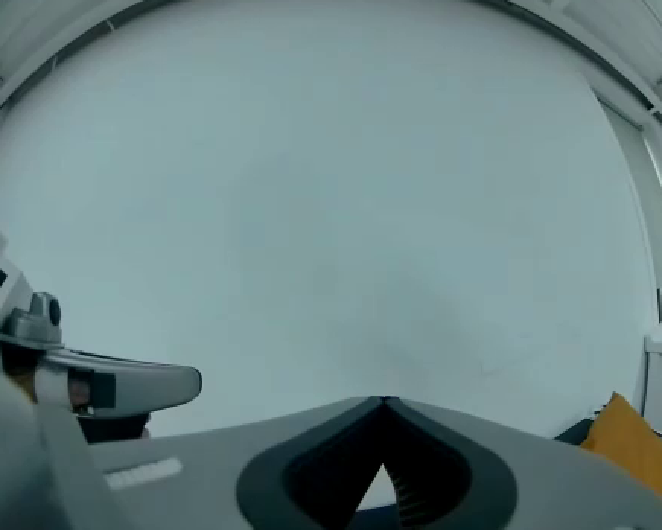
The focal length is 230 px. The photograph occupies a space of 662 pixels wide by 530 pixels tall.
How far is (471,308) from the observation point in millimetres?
464

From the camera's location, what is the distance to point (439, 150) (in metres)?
0.54

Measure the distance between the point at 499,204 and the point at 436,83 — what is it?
1.478ft

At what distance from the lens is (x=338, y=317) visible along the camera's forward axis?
18.69 inches

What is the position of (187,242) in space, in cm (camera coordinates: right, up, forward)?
(-33.2, 5.4, 52.0)

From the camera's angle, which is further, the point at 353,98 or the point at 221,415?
the point at 353,98

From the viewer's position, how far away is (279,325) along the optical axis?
0.48 meters

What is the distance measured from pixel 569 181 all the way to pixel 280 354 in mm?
1051

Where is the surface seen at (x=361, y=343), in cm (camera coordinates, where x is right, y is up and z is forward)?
(6.0, -16.3, 46.2)

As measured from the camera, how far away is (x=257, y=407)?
1.465 feet

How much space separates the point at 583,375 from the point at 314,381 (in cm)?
82.3

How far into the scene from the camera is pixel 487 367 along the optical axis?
1.423 ft

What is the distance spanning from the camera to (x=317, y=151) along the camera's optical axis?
0.55m

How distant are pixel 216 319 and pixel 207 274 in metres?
0.10

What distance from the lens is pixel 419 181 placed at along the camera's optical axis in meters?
0.53

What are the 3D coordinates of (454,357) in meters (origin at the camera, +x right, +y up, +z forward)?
(0.273, -0.209, 0.445)

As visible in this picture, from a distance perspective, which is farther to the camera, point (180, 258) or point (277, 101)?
point (277, 101)

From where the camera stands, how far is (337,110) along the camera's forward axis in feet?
1.87

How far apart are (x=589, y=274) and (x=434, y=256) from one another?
1.969 feet

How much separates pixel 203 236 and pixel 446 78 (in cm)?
85.5

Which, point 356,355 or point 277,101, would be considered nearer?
point 356,355
